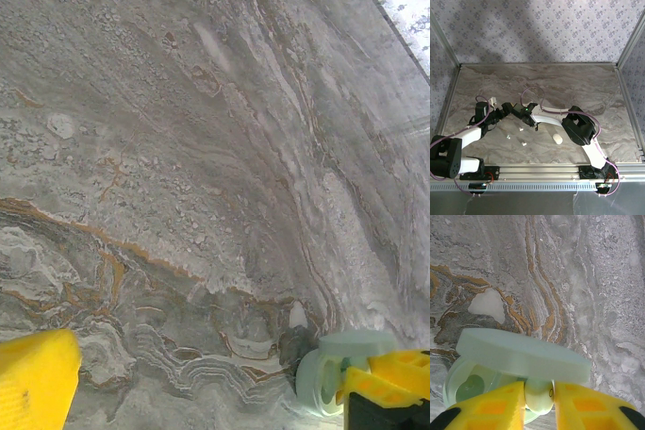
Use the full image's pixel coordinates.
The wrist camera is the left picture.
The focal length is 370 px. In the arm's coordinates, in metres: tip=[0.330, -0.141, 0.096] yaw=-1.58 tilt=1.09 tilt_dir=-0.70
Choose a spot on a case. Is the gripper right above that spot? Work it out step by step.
Case: at (332, 372)
Going straight down, the gripper lands at: (98, 338)
Offset right in the picture ≈ 0.147 m
Offset up in the picture ≈ -0.024 m
Picture right, in the arm's axes = (cos(yaw), sin(yaw)) = (cos(-1.58), sin(-1.58)) = (-0.009, -1.000)
Picture up, in the arm's axes = (-sin(yaw), cos(yaw)) = (1.000, -0.009)
Move = offset right * picture right + offset up * picture up = 0.147 * (-0.009, -1.000) + (-0.024) * (1.000, -0.009) = (-0.025, -0.147) m
New position = tip + move = (0.330, -0.141) + (-0.025, -0.147) = (0.305, -0.288) m
Distance to move = sqrt((-0.025)^2 + (-0.147)^2) = 0.149 m
Lined up (within 0.02 m)? 0.149 >= 0.02, so no
